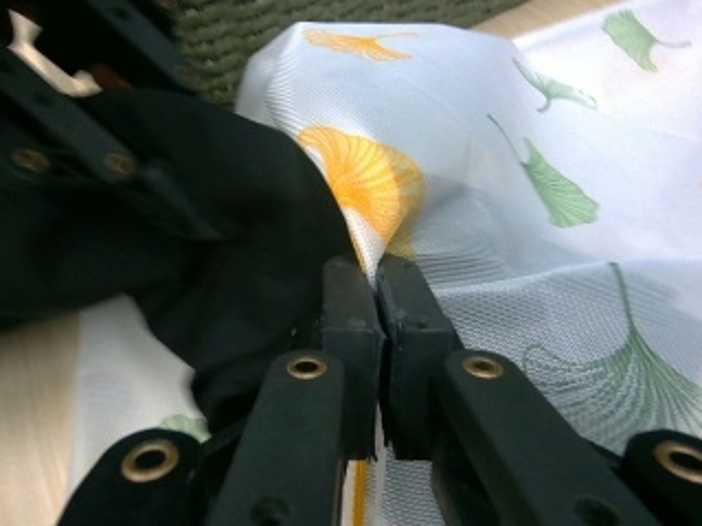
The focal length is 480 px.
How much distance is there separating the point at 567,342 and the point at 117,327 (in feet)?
0.674

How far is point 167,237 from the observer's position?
160 mm

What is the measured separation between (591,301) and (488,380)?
145 millimetres

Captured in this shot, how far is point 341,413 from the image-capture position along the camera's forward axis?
0.062 m

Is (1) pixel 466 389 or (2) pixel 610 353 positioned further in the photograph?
(2) pixel 610 353

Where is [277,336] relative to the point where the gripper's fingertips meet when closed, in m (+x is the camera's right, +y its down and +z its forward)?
(-0.027, 0.018, 0.044)

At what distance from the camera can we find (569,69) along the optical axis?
0.862ft

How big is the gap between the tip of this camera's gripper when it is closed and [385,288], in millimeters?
18

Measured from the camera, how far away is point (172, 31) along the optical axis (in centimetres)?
15.7

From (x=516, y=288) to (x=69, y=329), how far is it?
21.4 centimetres

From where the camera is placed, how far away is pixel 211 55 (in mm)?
256

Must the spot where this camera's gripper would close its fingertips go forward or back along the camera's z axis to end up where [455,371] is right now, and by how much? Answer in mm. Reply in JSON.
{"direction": "back", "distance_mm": 41}

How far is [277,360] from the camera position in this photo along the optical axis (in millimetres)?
73

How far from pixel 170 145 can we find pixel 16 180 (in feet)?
0.136

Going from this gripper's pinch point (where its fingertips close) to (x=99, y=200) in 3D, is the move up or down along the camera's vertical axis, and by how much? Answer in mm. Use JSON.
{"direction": "up", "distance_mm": 27}

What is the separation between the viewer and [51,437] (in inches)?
8.14

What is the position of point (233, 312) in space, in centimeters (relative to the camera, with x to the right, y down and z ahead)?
(-4.0, 1.7, 16.1)

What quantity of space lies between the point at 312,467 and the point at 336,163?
0.370 ft

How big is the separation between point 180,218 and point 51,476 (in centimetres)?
14.5

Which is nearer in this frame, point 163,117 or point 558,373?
point 163,117

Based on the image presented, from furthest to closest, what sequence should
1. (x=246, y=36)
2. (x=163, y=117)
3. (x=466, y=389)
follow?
(x=246, y=36) → (x=163, y=117) → (x=466, y=389)

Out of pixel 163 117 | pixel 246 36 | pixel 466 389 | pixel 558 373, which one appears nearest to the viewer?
pixel 466 389

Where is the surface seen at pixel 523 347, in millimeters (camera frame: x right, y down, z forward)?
(66, 32, 187)

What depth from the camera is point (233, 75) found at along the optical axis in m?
0.272

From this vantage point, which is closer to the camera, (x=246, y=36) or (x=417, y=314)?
(x=417, y=314)

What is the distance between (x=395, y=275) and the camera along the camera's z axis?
0.339 feet

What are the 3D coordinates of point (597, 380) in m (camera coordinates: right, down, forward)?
(0.093, 0.044, 0.184)
